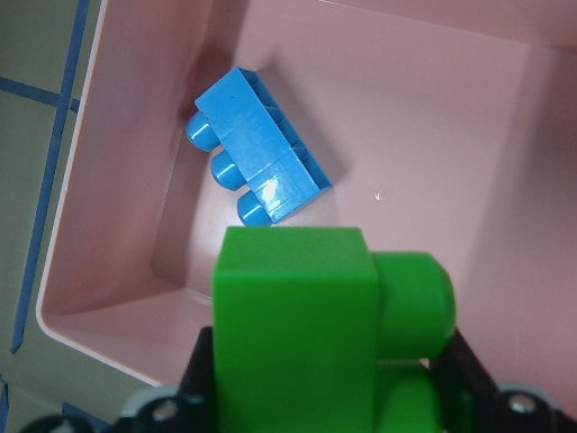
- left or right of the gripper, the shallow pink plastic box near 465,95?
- Right.
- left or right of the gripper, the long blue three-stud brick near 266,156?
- Left.
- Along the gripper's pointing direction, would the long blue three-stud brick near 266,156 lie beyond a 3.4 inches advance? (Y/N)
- Y.
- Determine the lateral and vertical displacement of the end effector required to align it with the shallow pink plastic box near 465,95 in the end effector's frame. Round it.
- Right: 0.09 meters and up: 0.08 meters.
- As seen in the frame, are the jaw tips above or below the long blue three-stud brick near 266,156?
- Below.
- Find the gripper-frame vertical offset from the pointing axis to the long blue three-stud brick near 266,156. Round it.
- Up: 0.04 meters.
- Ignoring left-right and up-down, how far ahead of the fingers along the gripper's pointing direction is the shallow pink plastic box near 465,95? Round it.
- 0.17 meters.
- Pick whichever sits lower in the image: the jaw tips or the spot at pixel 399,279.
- The jaw tips.
